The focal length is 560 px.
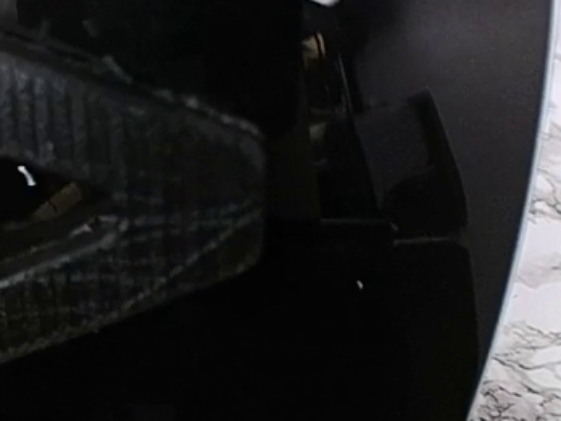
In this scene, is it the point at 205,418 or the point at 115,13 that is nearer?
the point at 115,13

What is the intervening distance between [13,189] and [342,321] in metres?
0.045

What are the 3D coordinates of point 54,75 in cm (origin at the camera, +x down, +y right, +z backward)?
(-1.3, -2.2, -5.0)

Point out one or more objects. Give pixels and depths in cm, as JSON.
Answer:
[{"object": "black phone", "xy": [360, 331], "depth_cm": 7.4}]

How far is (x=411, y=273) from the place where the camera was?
0.070 meters

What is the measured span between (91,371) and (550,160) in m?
0.460

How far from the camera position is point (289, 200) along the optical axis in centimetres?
6.6

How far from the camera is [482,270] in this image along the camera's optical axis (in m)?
0.069

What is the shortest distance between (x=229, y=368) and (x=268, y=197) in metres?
0.025

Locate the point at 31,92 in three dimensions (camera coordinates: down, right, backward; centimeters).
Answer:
(-1.1, -2.4, -5.0)

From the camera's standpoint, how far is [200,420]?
0.251ft

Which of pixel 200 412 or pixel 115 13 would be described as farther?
pixel 200 412

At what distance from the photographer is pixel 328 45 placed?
6.1 centimetres

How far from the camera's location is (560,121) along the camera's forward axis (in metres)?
0.471

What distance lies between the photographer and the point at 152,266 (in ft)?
0.198

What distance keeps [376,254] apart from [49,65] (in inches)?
1.74

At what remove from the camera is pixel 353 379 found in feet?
0.255
